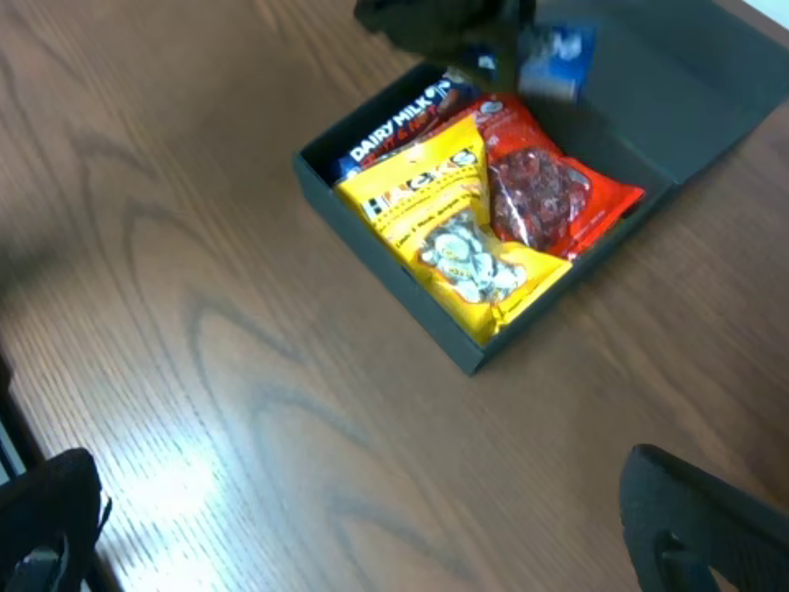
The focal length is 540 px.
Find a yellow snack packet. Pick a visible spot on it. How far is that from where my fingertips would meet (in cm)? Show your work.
Where the fingertips would meet: at (350, 489), depth ≈ 9.5 cm
Yellow snack packet: at (419, 194), depth ≈ 37.5 cm
Ahead = object depth − fingertip depth = 37.5 − 9.5 = 28.0 cm
Right of the fingertips ≈ 4.8 cm
Down from the fingertips ≈ -10.4 cm
Total distance = √(ahead² + right² + down²) = √(28.0² + 4.8² + (-10.4)²) = 30.3 cm
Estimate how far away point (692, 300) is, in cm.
41.1
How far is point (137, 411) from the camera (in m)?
0.42
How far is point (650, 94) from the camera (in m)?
0.47
